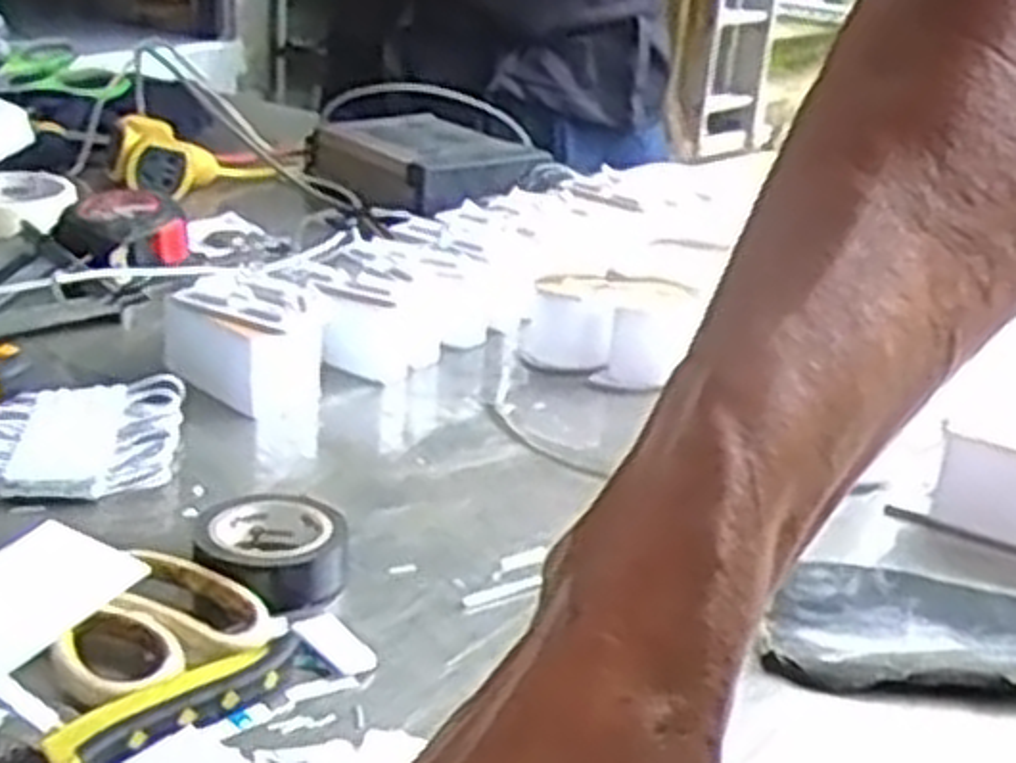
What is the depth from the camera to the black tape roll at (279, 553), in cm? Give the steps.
Edge pixels: (193, 553), (347, 553)
Physical span across the line of sight: about 6.0 cm
Span in the image = 347 - 193 = 154 px
Focal length: about 1360 px
Depth = focal length * physical span / span in the image = 1360 * 6.0 / 154 = 53.0 cm
